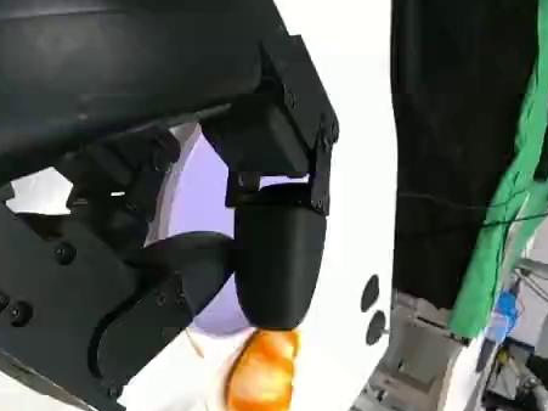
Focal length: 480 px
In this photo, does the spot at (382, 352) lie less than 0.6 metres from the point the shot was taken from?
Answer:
No
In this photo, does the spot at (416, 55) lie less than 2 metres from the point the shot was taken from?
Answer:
Yes
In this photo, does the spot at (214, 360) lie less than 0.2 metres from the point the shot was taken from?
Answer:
No
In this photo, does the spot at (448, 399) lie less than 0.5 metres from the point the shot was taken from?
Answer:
No
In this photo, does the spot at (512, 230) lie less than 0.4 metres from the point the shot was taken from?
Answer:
No
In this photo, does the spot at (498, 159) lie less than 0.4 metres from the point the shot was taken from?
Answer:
No
